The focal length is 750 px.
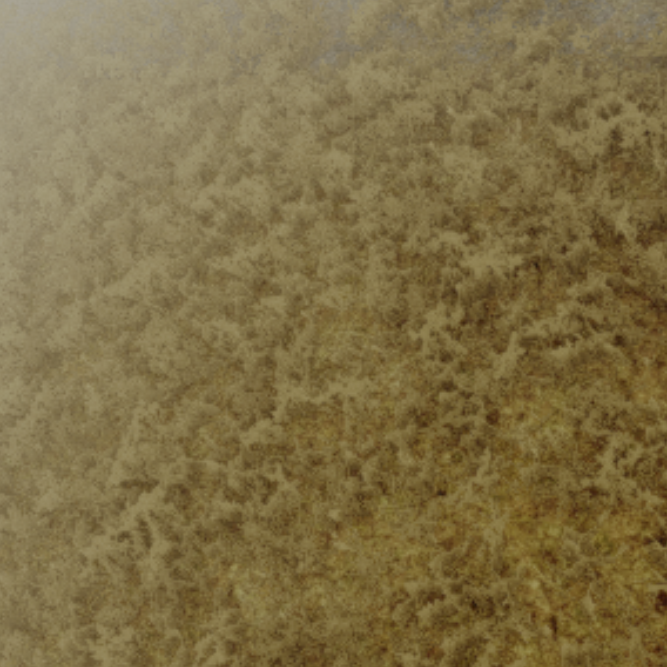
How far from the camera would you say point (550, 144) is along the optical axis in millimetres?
8745

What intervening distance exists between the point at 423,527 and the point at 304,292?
2902 millimetres

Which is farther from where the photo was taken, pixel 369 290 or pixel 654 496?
pixel 369 290

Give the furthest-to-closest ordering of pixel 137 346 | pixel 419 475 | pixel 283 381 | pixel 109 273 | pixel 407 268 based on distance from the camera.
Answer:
pixel 109 273, pixel 137 346, pixel 407 268, pixel 283 381, pixel 419 475

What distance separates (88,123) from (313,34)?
13.9 ft

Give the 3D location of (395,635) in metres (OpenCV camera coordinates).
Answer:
(0.42, 2.44, 6.83)

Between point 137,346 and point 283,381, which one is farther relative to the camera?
point 137,346

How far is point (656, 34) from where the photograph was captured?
28.2 ft

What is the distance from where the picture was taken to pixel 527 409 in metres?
7.39

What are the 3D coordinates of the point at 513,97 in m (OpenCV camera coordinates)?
(2.01, -2.78, 9.01)

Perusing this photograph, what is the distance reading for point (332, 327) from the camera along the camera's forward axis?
8537 mm

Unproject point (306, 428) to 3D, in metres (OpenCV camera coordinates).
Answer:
(-0.34, 0.94, 8.04)

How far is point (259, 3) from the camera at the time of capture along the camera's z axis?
12.0 m

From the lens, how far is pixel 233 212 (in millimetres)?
9712

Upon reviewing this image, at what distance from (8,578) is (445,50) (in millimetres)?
8166

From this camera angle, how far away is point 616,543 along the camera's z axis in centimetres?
666

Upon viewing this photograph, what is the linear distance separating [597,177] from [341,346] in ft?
9.79

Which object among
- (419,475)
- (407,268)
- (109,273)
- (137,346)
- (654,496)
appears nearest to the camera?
(654,496)

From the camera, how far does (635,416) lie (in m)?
7.07

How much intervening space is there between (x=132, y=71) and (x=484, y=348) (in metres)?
8.41

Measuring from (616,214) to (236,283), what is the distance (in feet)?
13.1

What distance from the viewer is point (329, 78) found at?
10566 millimetres
